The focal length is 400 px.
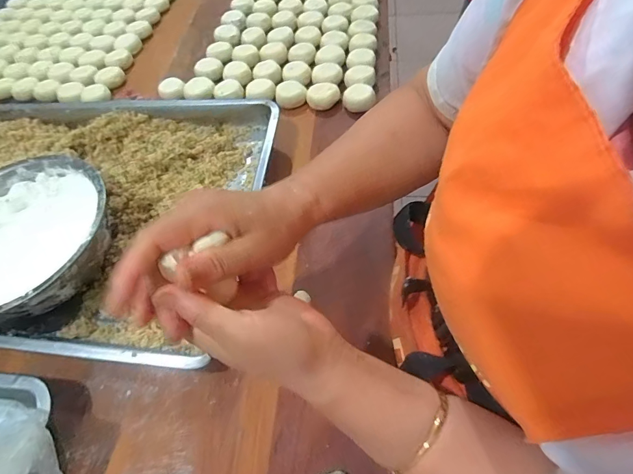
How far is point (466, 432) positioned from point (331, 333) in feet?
0.367

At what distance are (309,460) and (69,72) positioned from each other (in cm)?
79.3

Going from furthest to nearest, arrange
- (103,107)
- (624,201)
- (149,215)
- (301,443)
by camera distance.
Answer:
(103,107) → (149,215) → (301,443) → (624,201)

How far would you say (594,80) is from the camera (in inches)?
6.48

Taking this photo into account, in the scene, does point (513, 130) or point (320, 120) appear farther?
point (320, 120)

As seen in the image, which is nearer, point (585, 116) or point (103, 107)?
point (585, 116)

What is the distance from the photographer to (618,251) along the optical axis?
0.139 m

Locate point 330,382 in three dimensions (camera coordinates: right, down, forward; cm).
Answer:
(0.9, 9.2, 24.9)

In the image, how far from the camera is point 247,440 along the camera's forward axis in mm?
386

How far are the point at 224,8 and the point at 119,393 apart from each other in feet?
2.641

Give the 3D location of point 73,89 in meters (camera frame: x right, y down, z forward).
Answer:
(-0.445, -0.269, 0.722)

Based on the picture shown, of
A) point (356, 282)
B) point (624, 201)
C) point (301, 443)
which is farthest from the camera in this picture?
point (356, 282)

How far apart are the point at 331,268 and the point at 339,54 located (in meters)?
0.421

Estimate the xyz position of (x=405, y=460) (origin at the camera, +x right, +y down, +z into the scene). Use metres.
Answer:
(0.057, 0.144, 0.254)

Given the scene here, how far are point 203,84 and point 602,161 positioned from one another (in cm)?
65.9

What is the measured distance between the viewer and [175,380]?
1.386 ft

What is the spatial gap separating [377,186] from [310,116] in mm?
337

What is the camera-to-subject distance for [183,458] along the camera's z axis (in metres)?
0.381

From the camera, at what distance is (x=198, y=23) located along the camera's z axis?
32.21 inches

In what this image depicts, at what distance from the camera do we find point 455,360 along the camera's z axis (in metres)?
0.334

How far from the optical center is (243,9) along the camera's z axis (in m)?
0.811

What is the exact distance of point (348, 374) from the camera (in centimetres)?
25.5

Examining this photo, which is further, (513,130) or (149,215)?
(149,215)
